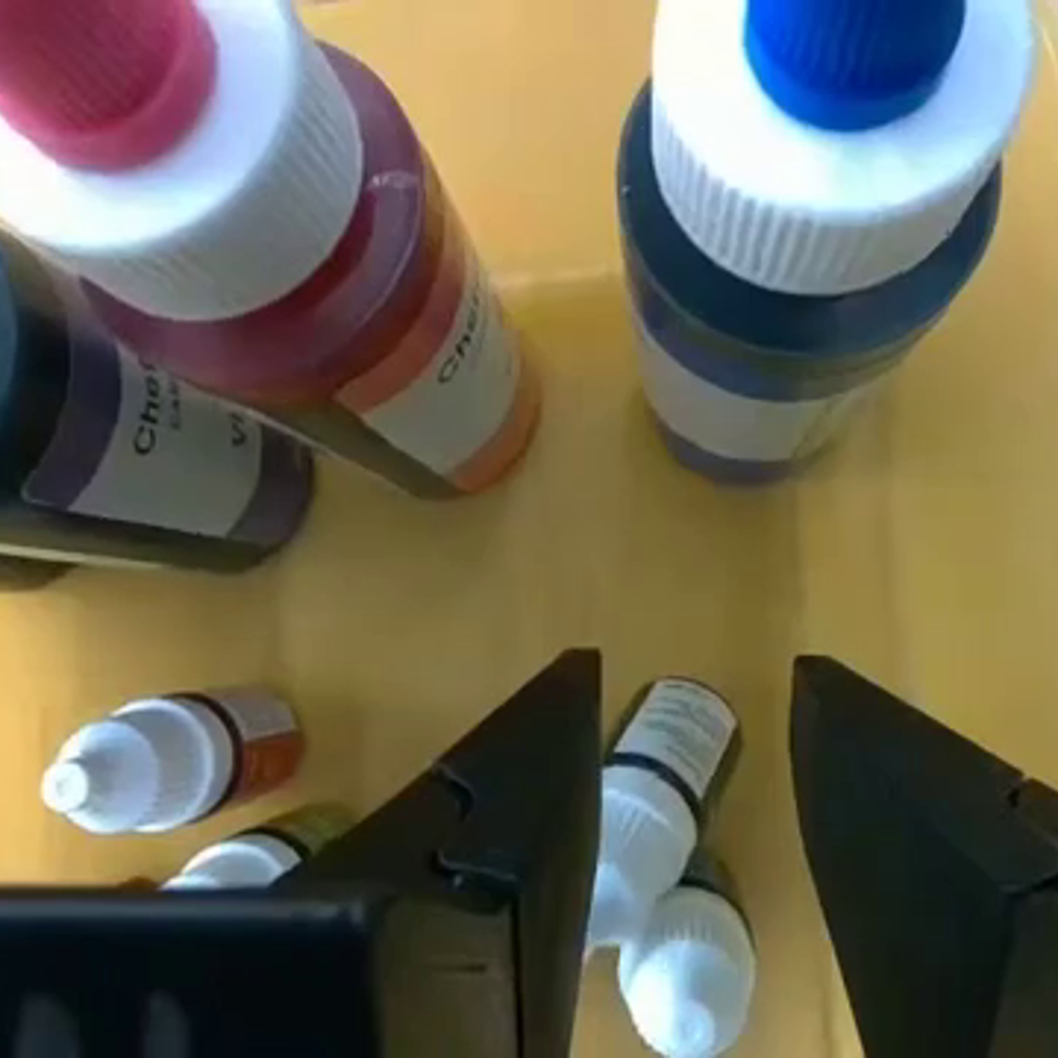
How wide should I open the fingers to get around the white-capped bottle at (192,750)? 18 millimetres
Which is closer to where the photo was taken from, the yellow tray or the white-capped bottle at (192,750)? The white-capped bottle
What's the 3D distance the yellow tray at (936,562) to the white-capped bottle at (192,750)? 115 millimetres
